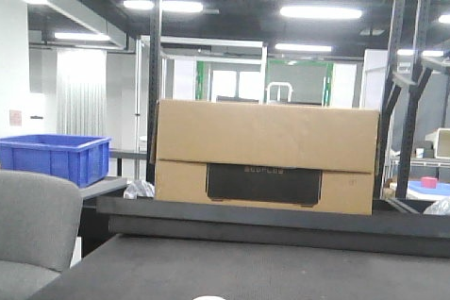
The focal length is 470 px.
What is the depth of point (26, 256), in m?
1.137
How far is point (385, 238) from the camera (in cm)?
96.3
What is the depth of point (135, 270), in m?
0.771
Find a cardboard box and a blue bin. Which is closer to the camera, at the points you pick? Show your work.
Cardboard box: pixel (240, 155), depth ~ 92.2 cm
Blue bin: pixel (74, 158), depth ~ 134.6 cm
Depths: 92.2 < 134.6
Closer: cardboard box
